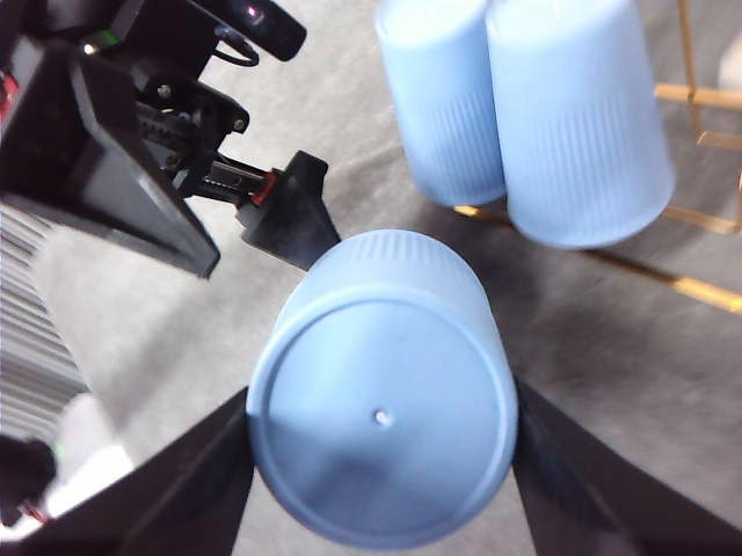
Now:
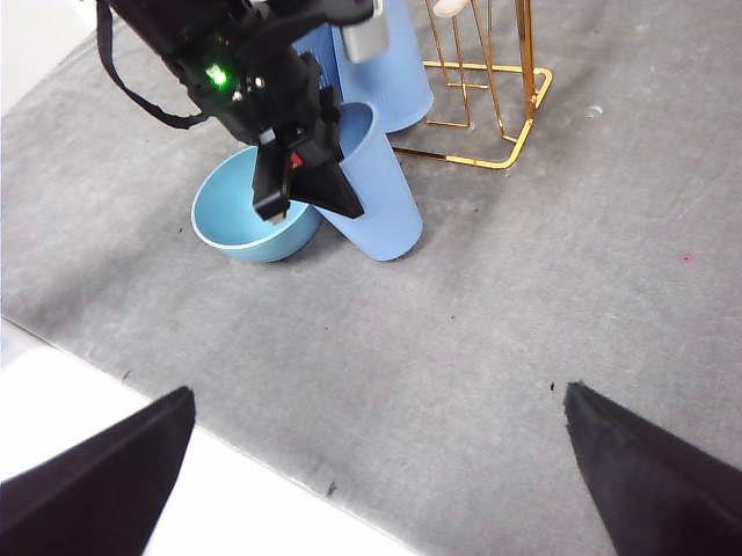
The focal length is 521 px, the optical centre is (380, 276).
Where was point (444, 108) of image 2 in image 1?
[689, 182]
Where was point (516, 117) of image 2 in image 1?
out of view
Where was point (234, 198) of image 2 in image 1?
hidden
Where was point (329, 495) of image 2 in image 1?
out of view
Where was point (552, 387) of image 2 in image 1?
out of view
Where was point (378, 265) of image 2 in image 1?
hidden
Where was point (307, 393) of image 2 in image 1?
out of view
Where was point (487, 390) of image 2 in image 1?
out of view
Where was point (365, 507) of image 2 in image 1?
out of view
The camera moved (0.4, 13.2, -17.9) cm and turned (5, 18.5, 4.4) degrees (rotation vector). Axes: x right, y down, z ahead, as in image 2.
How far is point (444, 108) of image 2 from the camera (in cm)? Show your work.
Match in image 1: (689, 182)
Lens distortion: small
With the camera's turn undone = (689, 182) rotated by (-5, -18.5, -4.4) degrees = (485, 223)
Parallax in y = 223 - 108 = 115 px
Pixels from centre = 223 - 276 = -53 px
Depth = (focal length * move down - pixels from centre * move ahead) / parallax = (521 * 13.2 - (-53) * (-17.9)) / 115 = (6877.2 - 948.7) / 115 = 5928.5 / 115 = 51.6 cm
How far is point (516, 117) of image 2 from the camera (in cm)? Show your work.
Match in image 1: out of view, so can't triangulate
Depth by eye ≈ 48.5 cm
